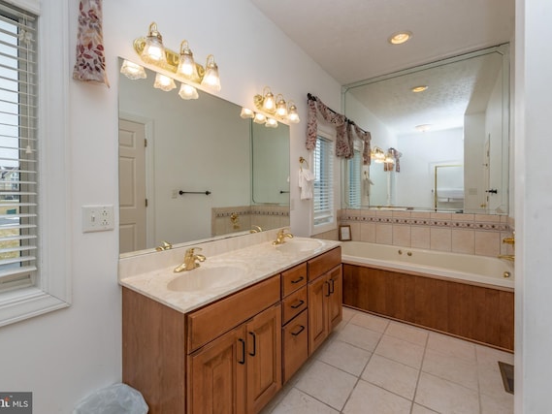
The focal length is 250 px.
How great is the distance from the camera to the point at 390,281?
8.39 ft

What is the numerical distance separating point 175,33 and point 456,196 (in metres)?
3.23

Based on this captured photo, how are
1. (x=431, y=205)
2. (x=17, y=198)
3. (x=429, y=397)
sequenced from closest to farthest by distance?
(x=17, y=198) < (x=429, y=397) < (x=431, y=205)

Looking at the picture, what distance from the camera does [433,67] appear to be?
9.56 ft

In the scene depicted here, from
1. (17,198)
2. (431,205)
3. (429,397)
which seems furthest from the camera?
(431,205)

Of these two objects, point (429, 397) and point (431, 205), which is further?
point (431, 205)

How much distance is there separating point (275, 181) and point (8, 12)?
180cm

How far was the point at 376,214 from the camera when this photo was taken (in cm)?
343

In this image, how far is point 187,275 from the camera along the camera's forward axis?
1404mm

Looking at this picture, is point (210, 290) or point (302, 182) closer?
point (210, 290)

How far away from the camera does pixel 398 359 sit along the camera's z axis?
1937mm

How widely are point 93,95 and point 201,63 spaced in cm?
74

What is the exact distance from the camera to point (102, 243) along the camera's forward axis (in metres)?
1.20

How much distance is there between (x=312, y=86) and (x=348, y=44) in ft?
1.75

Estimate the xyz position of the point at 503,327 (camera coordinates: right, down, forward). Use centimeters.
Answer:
(188, 99, 206)

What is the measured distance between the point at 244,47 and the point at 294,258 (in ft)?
5.53

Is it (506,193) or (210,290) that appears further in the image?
(506,193)

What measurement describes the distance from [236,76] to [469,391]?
2.71 meters

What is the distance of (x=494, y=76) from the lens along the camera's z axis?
2.73 metres

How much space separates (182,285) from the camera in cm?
136

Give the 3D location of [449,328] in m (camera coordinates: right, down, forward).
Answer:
(1.58, 1.10, 2.28)

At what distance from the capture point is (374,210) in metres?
3.45

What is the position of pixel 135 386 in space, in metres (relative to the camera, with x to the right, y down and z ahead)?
(-0.67, 0.86, 1.20)
